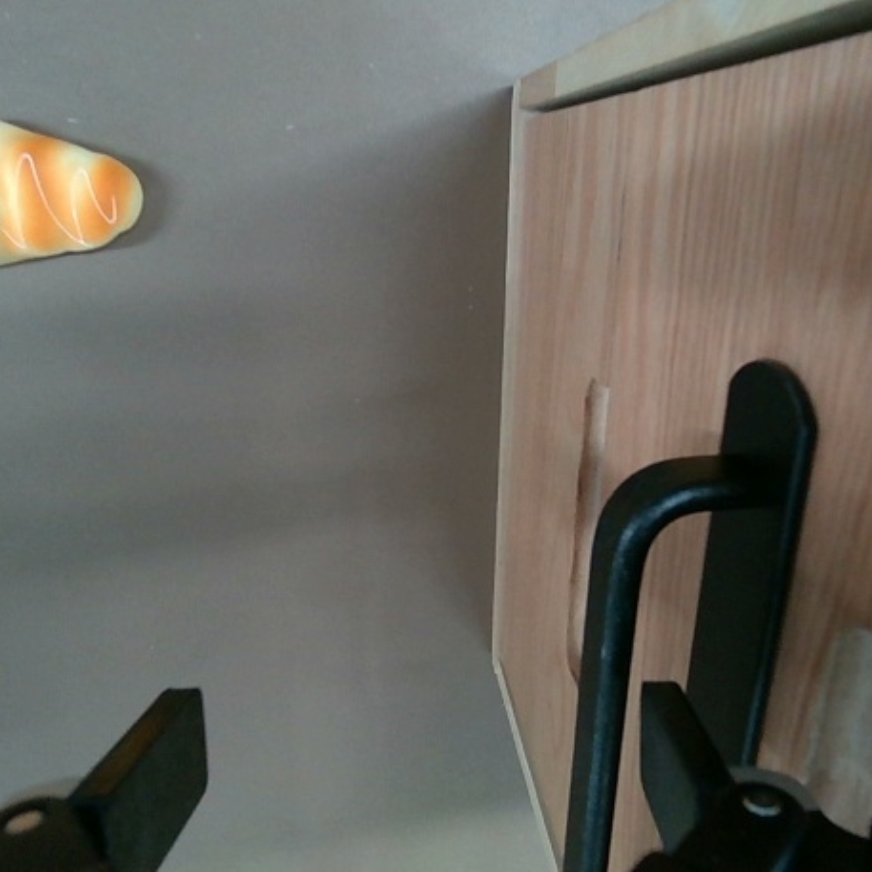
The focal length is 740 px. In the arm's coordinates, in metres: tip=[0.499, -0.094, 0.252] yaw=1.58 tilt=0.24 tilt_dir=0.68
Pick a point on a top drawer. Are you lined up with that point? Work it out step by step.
Top drawer: pixel (773, 338)
Where the gripper would land: (375, 362)
Error right in the picture ≈ 0.075 m
Error up in the picture ≈ 0.070 m
Picture right, in the arm's axes = (cos(yaw), sin(yaw)) = (cos(1.58), sin(1.58)) = (-0.009, 1.000)
Picture up, in the arm's axes = (-sin(yaw), cos(yaw)) = (-1.000, -0.009)
Move = error right × picture right + error up × picture up = 0.075 × (-0.009, 1.000) + 0.070 × (-1.000, -0.009) = (-0.071, 0.074) m
Target = tip + move = (0.499, -0.094) + (-0.071, 0.074) = (0.428, -0.020) m
Distance to move = √((-0.071)² + 0.074²) = 0.103 m
Lined up (within 0.02 m)? 0.103 ≥ 0.02, so no
